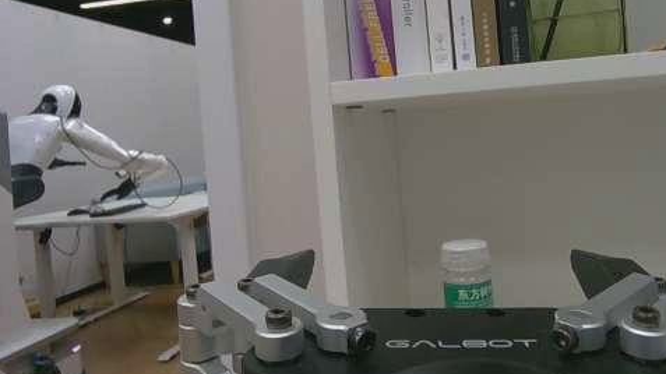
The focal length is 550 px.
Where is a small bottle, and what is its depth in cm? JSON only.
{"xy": [467, 286], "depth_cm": 44.5}
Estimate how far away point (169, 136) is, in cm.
497.3
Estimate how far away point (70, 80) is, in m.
4.05
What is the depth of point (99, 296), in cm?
387.1
